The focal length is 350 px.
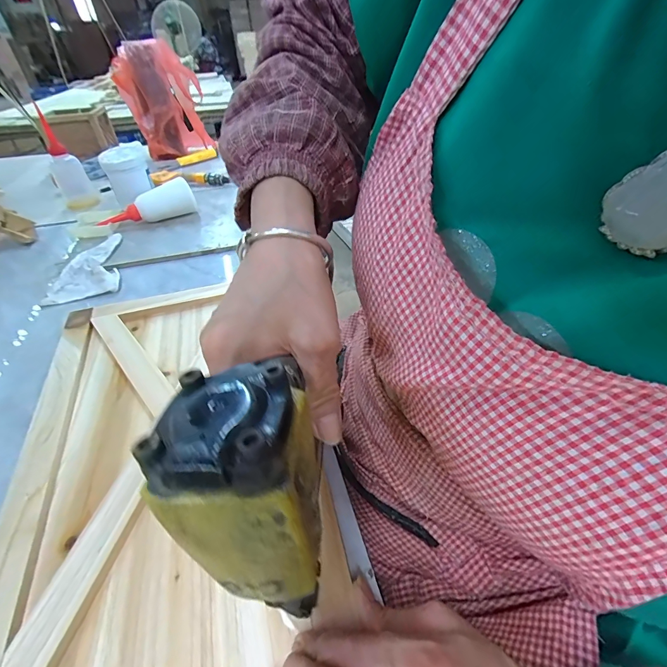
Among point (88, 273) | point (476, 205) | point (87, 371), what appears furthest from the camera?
point (88, 273)

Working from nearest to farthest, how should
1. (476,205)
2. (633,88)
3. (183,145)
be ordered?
(633,88), (476,205), (183,145)

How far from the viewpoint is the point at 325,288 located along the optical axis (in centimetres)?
18.1

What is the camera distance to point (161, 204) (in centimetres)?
65.6

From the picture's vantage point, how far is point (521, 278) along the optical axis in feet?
0.467

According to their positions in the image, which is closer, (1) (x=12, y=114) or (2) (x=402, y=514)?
(2) (x=402, y=514)

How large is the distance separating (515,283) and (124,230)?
689mm

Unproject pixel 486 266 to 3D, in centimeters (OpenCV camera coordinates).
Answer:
(6.5, -2.9, 15.0)

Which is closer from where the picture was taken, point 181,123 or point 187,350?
point 187,350

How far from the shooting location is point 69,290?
0.507 metres

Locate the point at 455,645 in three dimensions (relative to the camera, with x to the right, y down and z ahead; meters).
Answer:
(0.057, 0.146, 0.166)

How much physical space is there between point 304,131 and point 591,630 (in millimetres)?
320

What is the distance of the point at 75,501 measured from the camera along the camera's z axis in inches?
10.41

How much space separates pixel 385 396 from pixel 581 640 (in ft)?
0.560

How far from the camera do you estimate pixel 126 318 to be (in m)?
0.435

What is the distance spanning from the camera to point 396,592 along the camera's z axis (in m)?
0.265

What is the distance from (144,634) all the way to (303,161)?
0.290 meters

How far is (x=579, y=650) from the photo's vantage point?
0.193m

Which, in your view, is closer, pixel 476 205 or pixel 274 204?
pixel 476 205

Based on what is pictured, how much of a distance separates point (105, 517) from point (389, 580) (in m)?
0.213

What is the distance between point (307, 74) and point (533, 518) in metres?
0.274

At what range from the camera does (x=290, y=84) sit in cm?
21.3

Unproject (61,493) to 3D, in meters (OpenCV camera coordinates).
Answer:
(-0.204, 0.120, 0.266)
